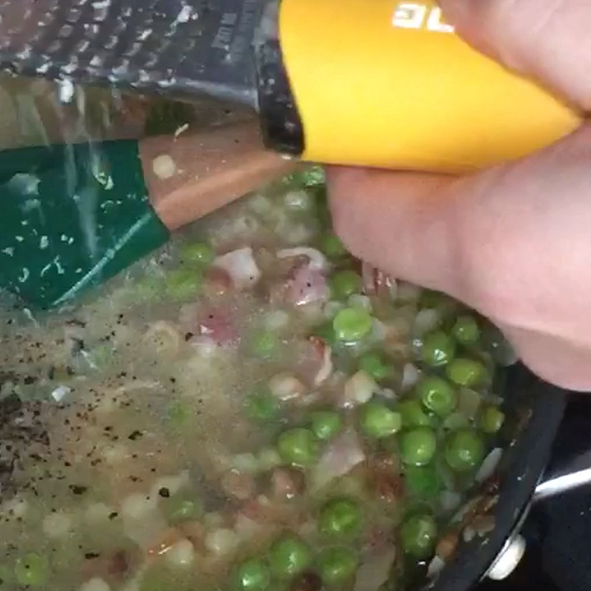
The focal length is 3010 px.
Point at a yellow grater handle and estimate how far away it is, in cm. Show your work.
Location: (401, 79)
Edges: (280, 19), (545, 147)
Apparent size = √((545 − 280)² + (147 − 19)²) = 294 px
True size ≈ 6.3 cm
Distance from the camera = focal length × true size / apparent size = 3010 × 6.3 / 294 = 64.5 cm
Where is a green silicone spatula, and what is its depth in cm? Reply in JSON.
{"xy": [94, 207], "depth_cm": 79.8}
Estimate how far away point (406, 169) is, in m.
0.66
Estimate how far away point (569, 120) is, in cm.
63.4
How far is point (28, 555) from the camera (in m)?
0.78
